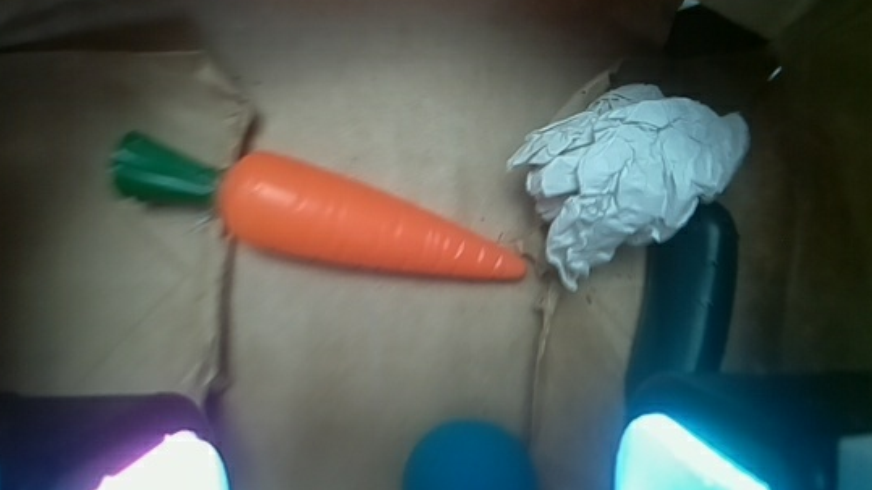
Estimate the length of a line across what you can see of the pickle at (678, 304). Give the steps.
Real size ≈ 2.6 cm
Edge pixels: (642, 298), (731, 313)
Size in the image = √((731 − 642)² + (313 − 298)²) = 90 px
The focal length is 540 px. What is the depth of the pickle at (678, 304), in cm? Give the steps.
Distance = focal length × real size ÷ size in the image = 540 × 2.6 ÷ 90 = 15.6 cm
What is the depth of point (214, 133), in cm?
16.3
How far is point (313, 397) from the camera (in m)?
0.168
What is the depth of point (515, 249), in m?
0.171
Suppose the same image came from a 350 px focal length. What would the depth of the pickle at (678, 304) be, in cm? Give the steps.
Distance = focal length × real size ÷ size in the image = 350 × 2.6 ÷ 90 = 10.1 cm
